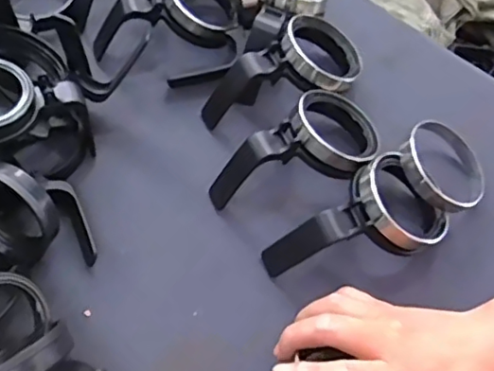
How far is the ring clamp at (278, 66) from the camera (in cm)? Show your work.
Edges: (202, 108), (362, 62)
True size ≈ 14.1 cm
Size in the image = √((362 - 202)² + (108 - 62)²) = 166 px
Focal length ≈ 580 px
Distance from the camera = focal length · true size / size in the image = 580 · 14.1 / 166 = 49.3 cm
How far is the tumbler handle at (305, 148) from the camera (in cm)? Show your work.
Edges: (217, 210), (354, 103)
True size ≈ 13.5 cm
Size in the image = √((354 - 217)² + (210 - 103)²) = 174 px
Distance from the camera = focal length · true size / size in the image = 580 · 13.5 / 174 = 45.0 cm
